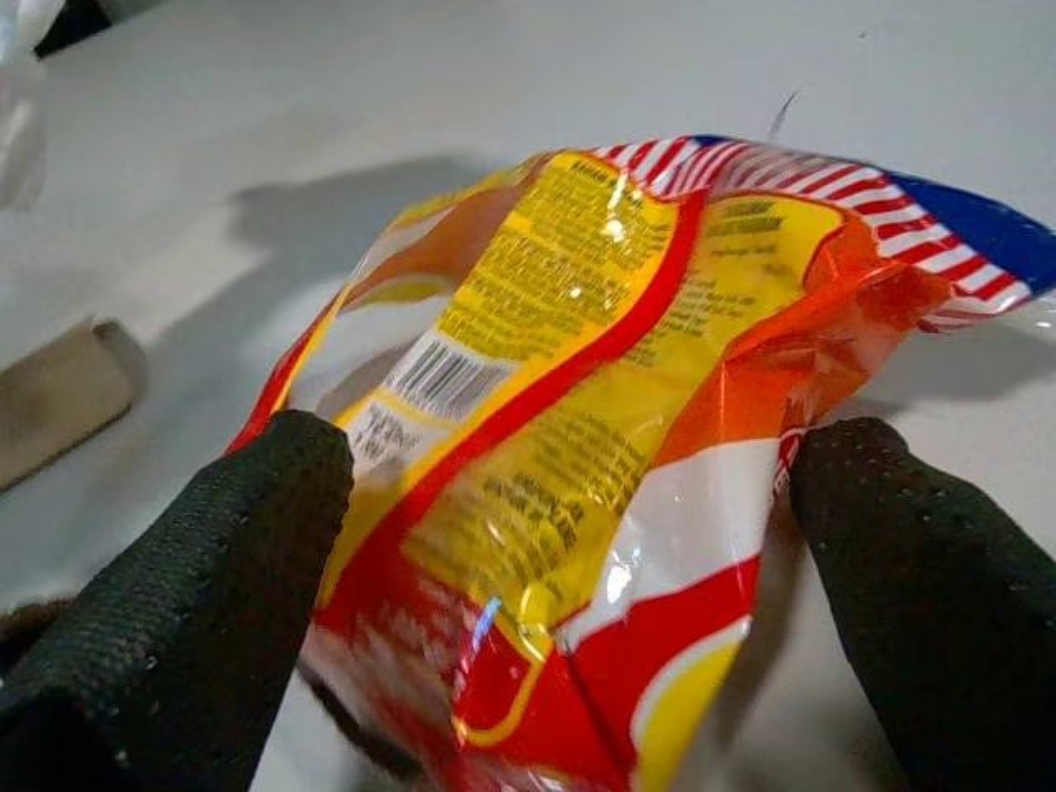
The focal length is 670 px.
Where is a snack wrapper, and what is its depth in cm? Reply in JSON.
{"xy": [576, 431], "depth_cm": 9.4}
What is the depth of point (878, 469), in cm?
8.1
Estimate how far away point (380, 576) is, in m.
0.094
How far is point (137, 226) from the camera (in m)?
0.259
